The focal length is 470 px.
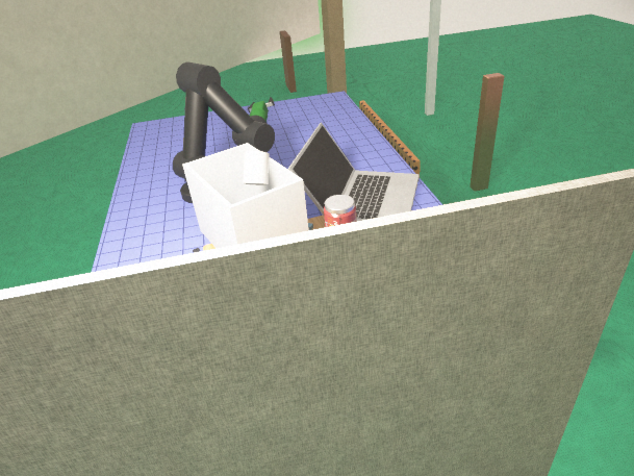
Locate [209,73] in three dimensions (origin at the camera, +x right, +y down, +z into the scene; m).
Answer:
(-0.321, -0.494, 1.429)

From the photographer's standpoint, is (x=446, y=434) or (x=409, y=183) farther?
(x=409, y=183)

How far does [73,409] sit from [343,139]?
56.77 inches

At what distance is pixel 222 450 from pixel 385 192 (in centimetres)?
93.3

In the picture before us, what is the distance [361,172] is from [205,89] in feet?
1.863

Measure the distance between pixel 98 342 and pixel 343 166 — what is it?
42.68 inches

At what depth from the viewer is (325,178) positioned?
1448 millimetres

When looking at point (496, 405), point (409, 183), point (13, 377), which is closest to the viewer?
point (13, 377)

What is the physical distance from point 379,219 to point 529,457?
798 mm

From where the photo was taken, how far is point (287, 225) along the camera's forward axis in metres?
1.208

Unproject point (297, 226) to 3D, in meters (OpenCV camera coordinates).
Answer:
(-0.051, -0.031, 1.228)

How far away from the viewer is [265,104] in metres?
1.650

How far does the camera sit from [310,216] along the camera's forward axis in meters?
1.447

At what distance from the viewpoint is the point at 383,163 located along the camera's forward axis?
1.695m

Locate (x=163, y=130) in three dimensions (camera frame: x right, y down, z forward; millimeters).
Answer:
(-682, -480, 2125)

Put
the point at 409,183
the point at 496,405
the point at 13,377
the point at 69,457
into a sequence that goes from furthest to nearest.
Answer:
the point at 409,183
the point at 496,405
the point at 69,457
the point at 13,377

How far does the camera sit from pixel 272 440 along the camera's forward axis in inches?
32.63

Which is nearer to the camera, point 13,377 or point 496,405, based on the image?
point 13,377

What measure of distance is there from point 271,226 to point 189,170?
28.3 centimetres

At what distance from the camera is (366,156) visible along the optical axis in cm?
174.6

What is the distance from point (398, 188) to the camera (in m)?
1.512

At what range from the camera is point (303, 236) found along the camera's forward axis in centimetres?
61.4
